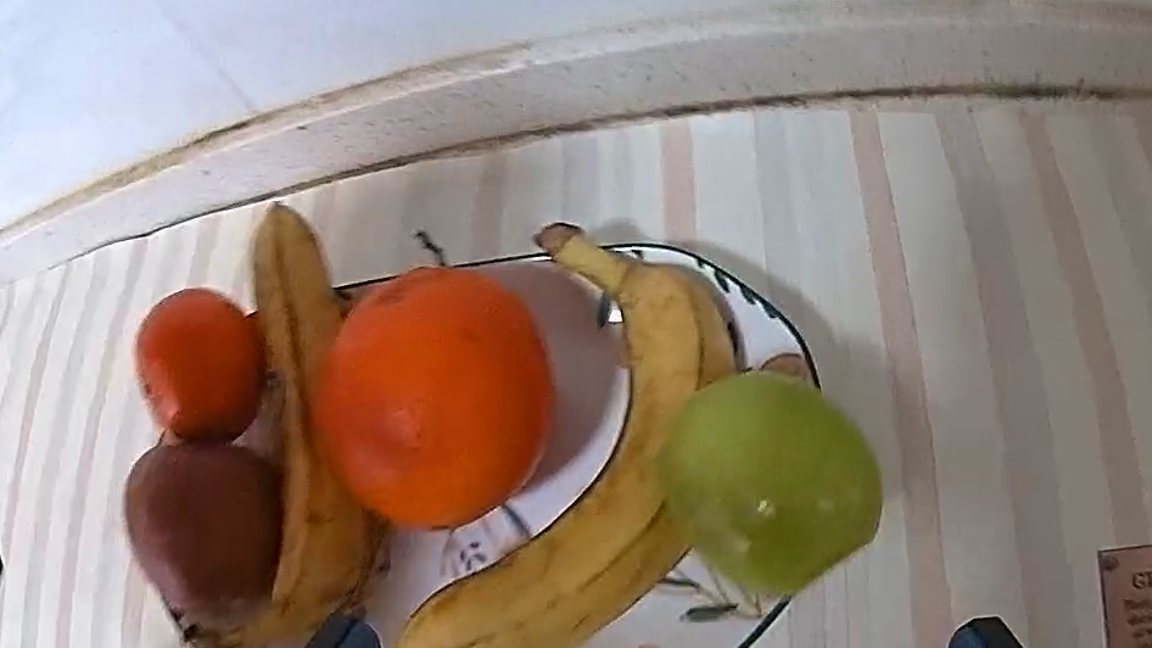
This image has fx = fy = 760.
Prompt: After a quarter turn to the left, which edge would the green fruit at pixel (771, 476) be closer to, the bottom or top?
Response: top

Prompt: After a quarter turn to the left, which edge would the green fruit at pixel (771, 476) be closer to, the top or bottom?
Response: top

